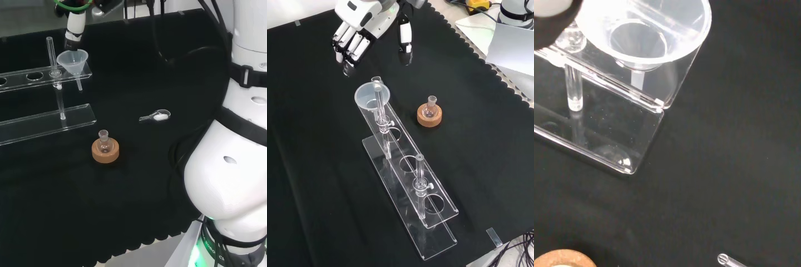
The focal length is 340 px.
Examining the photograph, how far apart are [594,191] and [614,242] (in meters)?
0.06

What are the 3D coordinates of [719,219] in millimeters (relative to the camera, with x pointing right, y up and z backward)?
(63, -105, -410)

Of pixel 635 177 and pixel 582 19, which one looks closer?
pixel 582 19

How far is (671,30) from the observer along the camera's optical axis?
0.855 ft

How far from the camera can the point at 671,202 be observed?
1.330ft

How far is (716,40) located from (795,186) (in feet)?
0.78

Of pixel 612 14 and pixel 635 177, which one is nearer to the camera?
pixel 612 14

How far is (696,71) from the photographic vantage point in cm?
47.8

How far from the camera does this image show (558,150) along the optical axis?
0.40m

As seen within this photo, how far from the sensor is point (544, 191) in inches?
15.01

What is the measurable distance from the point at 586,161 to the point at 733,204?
0.19m

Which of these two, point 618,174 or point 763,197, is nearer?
point 618,174

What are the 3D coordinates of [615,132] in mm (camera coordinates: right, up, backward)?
(-63, 2, -419)

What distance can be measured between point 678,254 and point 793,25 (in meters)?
0.40

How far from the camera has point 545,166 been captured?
39.1 cm

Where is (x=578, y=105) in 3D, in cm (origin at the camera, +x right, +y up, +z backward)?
(-10.4, 3.2, -40.6)

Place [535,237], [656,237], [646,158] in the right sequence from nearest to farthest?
[535,237]
[656,237]
[646,158]

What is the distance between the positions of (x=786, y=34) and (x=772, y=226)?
30.4 centimetres

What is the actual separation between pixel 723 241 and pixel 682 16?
267 mm

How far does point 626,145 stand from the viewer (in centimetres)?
41.6

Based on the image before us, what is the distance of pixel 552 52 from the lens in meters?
0.25

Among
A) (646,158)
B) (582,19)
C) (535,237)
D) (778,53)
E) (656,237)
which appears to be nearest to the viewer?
(582,19)

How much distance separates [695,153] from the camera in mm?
434
